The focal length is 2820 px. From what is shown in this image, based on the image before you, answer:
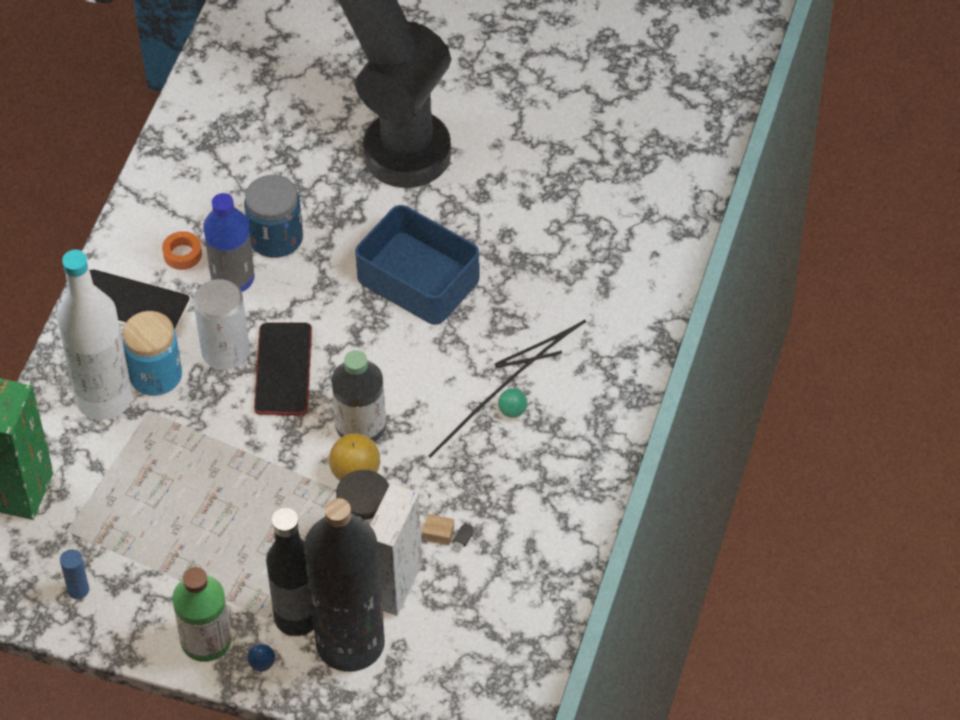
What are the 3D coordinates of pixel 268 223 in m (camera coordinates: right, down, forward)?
(-0.288, -0.186, 3.840)

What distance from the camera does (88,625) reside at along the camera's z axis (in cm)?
357.2

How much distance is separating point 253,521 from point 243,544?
37 millimetres

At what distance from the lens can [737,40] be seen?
413.1cm

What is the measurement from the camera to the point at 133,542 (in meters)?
3.64

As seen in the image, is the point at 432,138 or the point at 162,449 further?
the point at 432,138

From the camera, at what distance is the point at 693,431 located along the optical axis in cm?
383.5

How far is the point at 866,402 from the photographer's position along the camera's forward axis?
15.938 feet

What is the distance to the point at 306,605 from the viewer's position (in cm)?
350.6

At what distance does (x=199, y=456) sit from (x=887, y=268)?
1729 millimetres

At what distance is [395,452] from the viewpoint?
3.72 meters

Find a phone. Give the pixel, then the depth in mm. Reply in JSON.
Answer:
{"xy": [283, 369], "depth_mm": 3788}

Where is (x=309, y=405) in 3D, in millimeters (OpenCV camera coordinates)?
(-227, 61, 3764)

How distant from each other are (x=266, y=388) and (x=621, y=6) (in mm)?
849

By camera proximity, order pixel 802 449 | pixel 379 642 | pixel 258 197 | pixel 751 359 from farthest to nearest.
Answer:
pixel 802 449 → pixel 751 359 → pixel 258 197 → pixel 379 642

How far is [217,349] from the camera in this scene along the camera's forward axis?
3.76 metres

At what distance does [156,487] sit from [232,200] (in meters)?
0.40

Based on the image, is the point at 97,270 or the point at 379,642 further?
the point at 97,270
